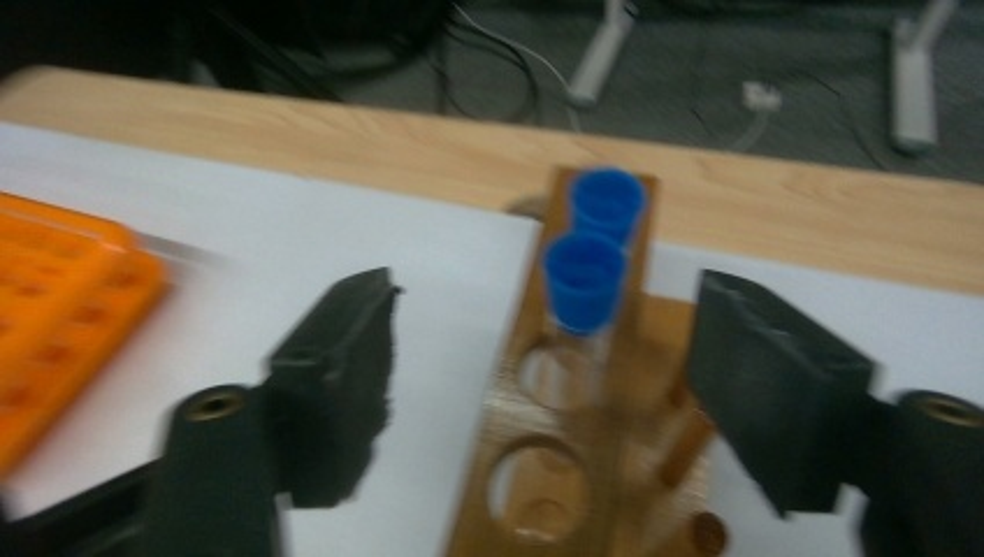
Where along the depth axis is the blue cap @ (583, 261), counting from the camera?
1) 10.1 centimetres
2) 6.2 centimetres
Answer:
1
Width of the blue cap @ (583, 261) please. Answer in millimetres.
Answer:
14 millimetres
